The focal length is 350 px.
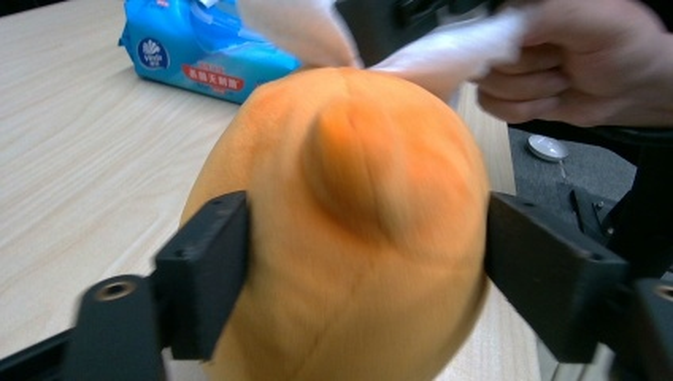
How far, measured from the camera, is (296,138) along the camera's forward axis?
0.270ft

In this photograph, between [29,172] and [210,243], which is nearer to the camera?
[210,243]

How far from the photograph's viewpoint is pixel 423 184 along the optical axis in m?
0.075

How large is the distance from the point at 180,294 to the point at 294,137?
0.042 m

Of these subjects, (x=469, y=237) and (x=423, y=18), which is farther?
(x=423, y=18)

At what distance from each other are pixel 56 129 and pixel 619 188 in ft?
5.610

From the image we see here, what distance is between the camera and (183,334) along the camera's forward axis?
0.208 feet

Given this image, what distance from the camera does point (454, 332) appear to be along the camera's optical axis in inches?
3.17

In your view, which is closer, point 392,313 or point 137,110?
point 392,313

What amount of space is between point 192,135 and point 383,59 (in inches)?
8.21

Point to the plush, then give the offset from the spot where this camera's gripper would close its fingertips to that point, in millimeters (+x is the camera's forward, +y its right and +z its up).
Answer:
[348,230], offset (-38, -7, -1)

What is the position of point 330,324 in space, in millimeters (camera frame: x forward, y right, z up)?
(74, -1, -29)

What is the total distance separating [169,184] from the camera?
23.6 centimetres

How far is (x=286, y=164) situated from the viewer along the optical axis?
0.268 ft

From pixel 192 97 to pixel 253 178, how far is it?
0.894ft

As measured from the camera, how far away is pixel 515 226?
8.1 cm

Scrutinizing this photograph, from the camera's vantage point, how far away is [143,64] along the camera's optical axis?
1.044ft

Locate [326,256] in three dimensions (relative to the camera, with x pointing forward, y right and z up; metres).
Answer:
(0.076, -0.002, -0.014)
